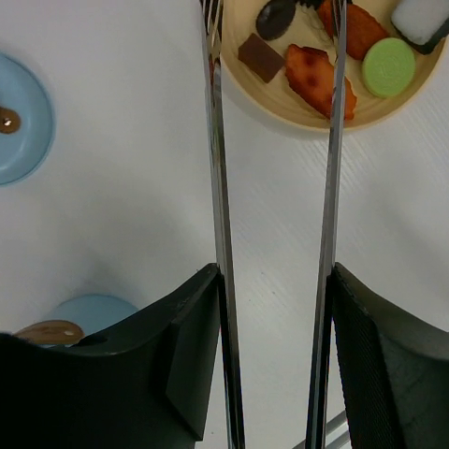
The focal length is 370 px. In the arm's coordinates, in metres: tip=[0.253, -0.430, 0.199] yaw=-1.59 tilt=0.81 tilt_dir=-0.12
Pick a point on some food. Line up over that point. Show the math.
Food: pixel (423, 22)
Spot straight below the gripper: (257, 232)
Offset right in the image ≈ 0.129 m
Offset up in the image ≈ 0.166 m
Image right, in the arm's axes = (cos(yaw), sin(yaw)) = (cos(-1.59), sin(-1.59)) = (-0.019, -1.000)
Image up, in the arm's axes = (-sin(yaw), cos(yaw)) = (1.000, -0.019)
Move = offset right * image right + offset up * image up = 0.129 * (-0.019, -1.000) + 0.166 * (1.000, -0.019) = (0.164, -0.132) m
New position = tip + move = (0.253, -0.430) + (0.164, -0.132) = (0.417, -0.562) m
Length of the move = sqrt(0.164^2 + (-0.132)^2) = 0.211 m
Already lined up (within 0.02 m)? 0.211 >= 0.02, so no
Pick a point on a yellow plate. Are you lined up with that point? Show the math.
Yellow plate: pixel (276, 98)
Spot straight below the gripper: (257, 232)
Offset right in the image ≈ 0.018 m
Offset up in the image ≈ 0.115 m
Image right, in the arm's axes = (cos(yaw), sin(yaw)) = (cos(-1.59), sin(-1.59)) = (-0.019, -1.000)
Image up, in the arm's axes = (-sin(yaw), cos(yaw)) = (1.000, -0.019)
Move = offset right * image right + offset up * image up = 0.018 * (-0.019, -1.000) + 0.115 * (1.000, -0.019) = (0.115, -0.020) m
New position = tip + move = (0.253, -0.430) + (0.115, -0.020) = (0.368, -0.450) m
Length of the move = sqrt(0.115^2 + (-0.020)^2) = 0.117 m
Lined up (within 0.02 m)? 0.117 >= 0.02, so no
